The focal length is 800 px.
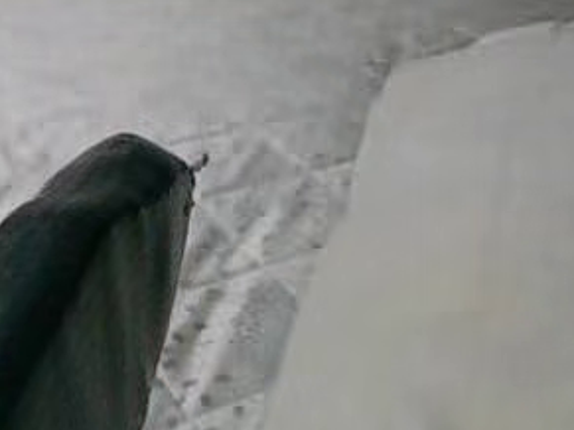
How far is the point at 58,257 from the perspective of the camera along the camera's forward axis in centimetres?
7.1

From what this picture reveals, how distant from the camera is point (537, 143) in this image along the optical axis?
12.27 inches

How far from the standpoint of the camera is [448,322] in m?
0.23

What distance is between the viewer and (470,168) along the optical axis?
30.8 centimetres

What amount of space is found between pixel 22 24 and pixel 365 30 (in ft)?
1.31

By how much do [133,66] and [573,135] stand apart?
0.61 metres

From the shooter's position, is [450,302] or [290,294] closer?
[450,302]

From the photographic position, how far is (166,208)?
9.2 centimetres

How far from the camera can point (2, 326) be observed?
0.06m

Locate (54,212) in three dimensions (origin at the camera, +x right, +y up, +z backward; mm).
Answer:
(-21, 0, -76)

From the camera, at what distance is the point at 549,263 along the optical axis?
0.25 metres

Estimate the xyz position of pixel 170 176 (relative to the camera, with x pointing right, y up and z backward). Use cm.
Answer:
(-1.3, 0.5, -9.5)

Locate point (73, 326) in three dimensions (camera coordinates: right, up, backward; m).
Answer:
(-0.017, -0.009, -0.070)

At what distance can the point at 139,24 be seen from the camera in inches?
38.32

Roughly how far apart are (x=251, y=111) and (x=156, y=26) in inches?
11.01

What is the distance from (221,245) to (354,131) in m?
0.21

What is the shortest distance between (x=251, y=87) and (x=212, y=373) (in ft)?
1.36

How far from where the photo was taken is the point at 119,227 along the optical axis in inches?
3.05

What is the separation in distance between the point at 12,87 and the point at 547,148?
24.41 inches
